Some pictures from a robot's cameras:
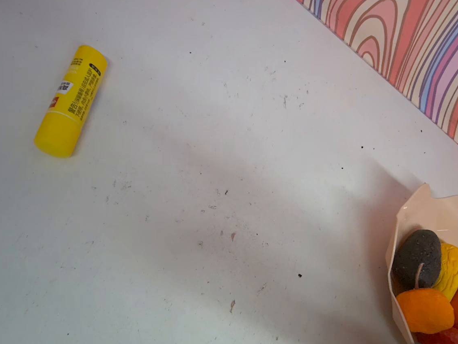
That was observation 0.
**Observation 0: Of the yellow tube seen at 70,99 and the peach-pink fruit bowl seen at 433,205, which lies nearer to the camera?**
yellow tube

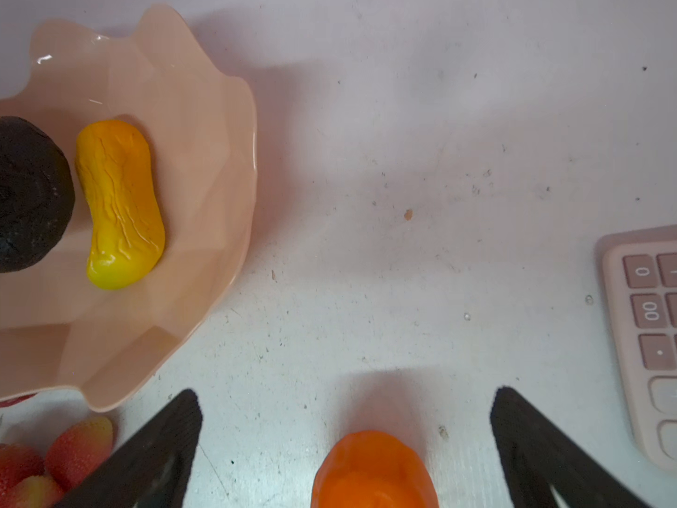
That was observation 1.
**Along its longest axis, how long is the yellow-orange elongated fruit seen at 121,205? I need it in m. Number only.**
0.115

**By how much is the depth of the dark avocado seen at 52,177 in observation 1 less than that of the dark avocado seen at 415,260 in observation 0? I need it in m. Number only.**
0.117

